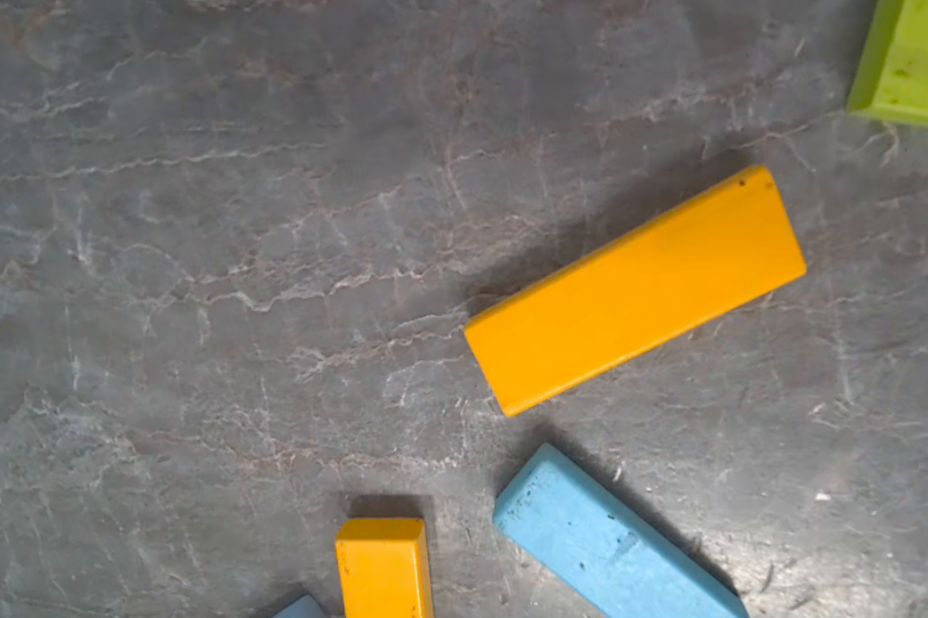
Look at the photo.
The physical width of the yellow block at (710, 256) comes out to 29 mm.
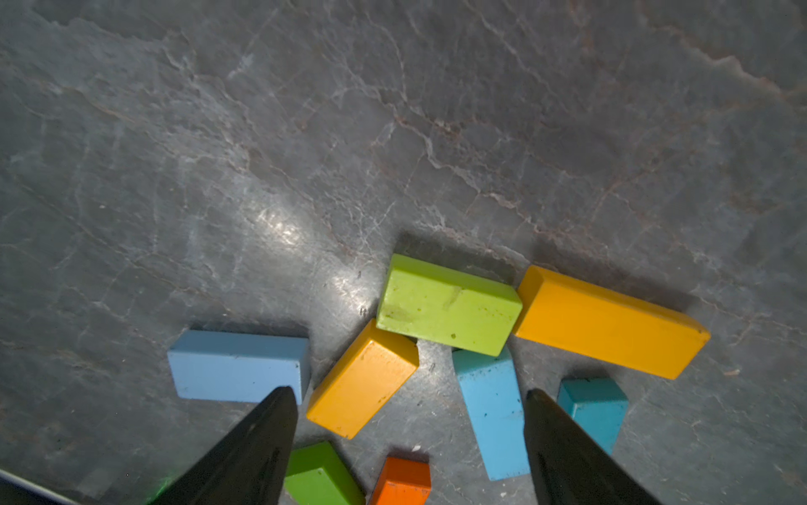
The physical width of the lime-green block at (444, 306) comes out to 32 mm.
